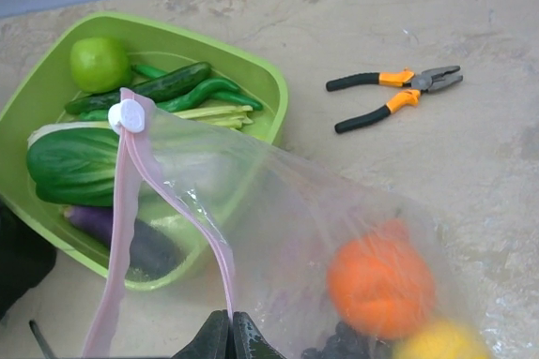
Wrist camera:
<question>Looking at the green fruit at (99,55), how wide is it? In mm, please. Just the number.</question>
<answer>76</answer>
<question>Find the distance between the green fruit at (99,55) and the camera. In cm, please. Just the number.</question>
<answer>51.9</answer>
